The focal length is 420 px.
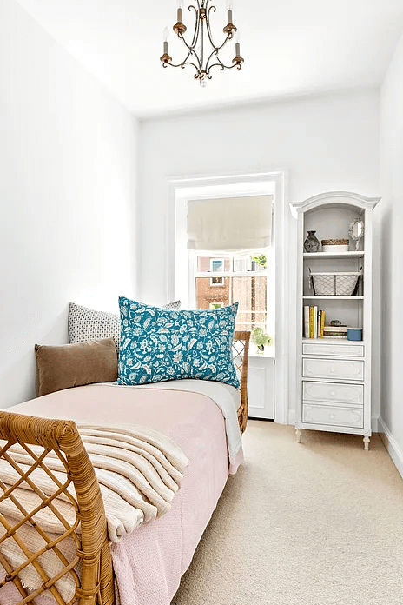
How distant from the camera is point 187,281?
160 inches

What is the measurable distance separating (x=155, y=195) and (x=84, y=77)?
1.16 metres

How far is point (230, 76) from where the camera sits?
3081mm

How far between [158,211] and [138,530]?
10.3ft

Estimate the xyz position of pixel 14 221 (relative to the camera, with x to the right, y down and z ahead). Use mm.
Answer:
(-1044, -453, 2324)

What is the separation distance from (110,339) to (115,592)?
182cm

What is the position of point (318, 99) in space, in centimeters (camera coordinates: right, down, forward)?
(97, -168, 342)

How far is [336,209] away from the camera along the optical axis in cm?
341

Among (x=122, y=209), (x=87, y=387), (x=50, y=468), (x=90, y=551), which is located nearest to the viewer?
(x=90, y=551)

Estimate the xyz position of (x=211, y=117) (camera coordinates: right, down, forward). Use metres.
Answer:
(0.09, -1.65, 3.69)

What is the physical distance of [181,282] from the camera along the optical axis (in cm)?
399

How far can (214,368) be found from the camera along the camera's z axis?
7.87 feet

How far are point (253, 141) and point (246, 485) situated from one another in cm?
272

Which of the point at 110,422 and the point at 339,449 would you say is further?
the point at 339,449

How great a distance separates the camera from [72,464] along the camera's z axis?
31.5 inches

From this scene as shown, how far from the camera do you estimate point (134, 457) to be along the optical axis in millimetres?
1268

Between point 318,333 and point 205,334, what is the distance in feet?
3.82

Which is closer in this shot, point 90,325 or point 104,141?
point 90,325

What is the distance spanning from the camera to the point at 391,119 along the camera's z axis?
2.91 meters

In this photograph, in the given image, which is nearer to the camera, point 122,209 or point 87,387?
point 87,387

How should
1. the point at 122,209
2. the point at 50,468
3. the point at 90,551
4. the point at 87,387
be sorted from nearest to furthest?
the point at 90,551, the point at 50,468, the point at 87,387, the point at 122,209

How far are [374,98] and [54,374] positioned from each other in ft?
10.4

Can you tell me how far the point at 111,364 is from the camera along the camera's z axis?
2592 millimetres
